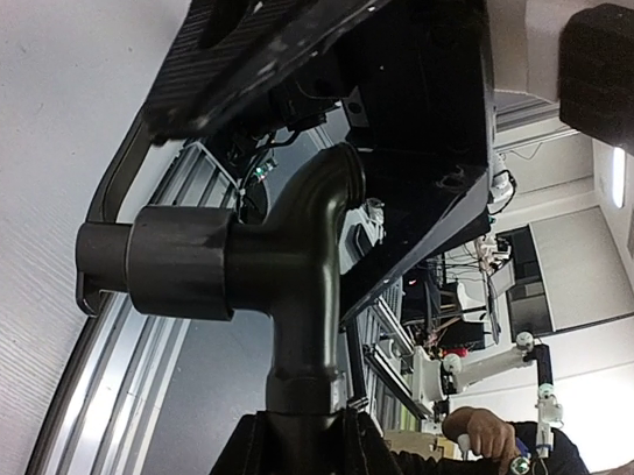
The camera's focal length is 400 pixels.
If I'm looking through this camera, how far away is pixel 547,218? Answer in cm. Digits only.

505.8

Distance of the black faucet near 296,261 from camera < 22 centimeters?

Yep

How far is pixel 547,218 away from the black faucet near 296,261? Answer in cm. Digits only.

597.8

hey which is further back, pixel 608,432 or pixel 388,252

pixel 608,432

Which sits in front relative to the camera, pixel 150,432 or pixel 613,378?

pixel 150,432

